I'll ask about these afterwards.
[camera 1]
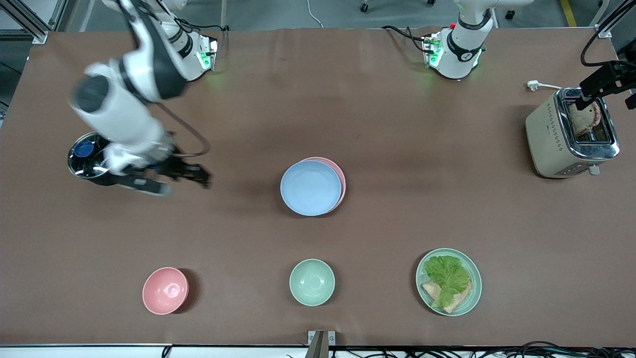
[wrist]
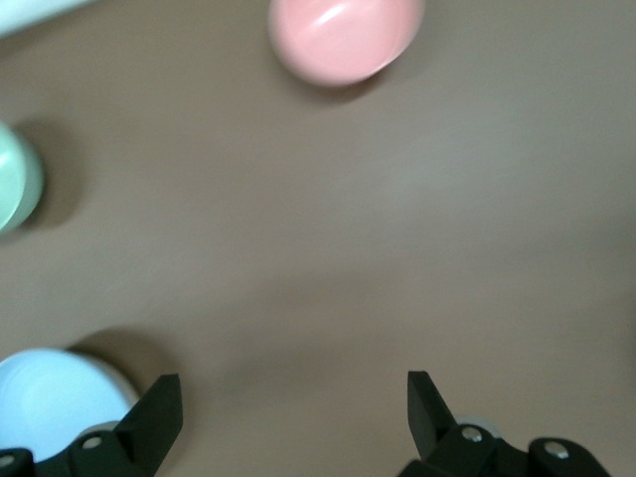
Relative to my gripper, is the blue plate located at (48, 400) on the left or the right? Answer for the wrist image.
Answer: left
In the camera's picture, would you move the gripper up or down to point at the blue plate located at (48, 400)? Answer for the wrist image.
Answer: down
